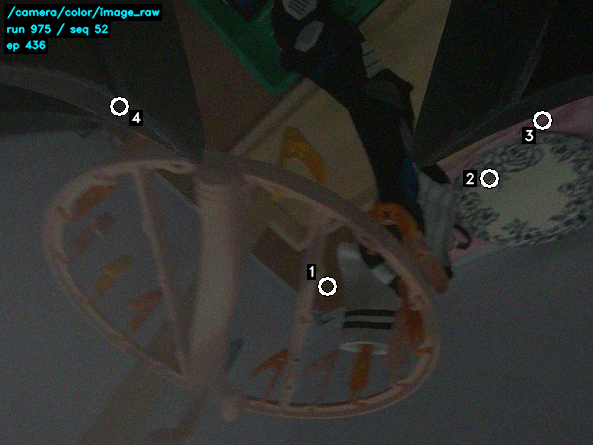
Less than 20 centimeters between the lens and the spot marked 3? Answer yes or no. No
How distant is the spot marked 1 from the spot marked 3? 54.4 centimeters
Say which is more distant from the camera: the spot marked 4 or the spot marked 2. The spot marked 2 is farther.
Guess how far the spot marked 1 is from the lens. That's 86.3 centimeters.
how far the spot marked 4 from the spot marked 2 About 61.5 centimeters apart.
